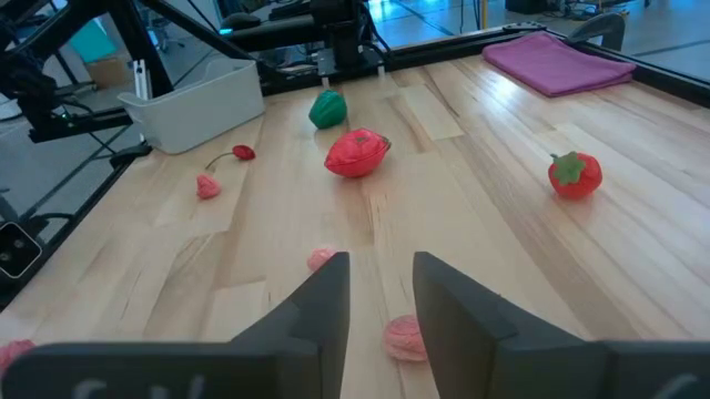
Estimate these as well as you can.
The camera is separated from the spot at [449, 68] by 64.7 centimeters.
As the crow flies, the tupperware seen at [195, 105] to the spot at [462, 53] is 48.9 centimeters.
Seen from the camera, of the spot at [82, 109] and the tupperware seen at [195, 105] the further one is the spot at [82, 109].
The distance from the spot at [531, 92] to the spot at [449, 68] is 18.5 centimeters.
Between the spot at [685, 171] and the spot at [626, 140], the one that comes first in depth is the spot at [685, 171].
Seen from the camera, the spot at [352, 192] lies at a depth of 37.6 centimeters.
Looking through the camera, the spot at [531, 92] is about 50.3 centimeters away.
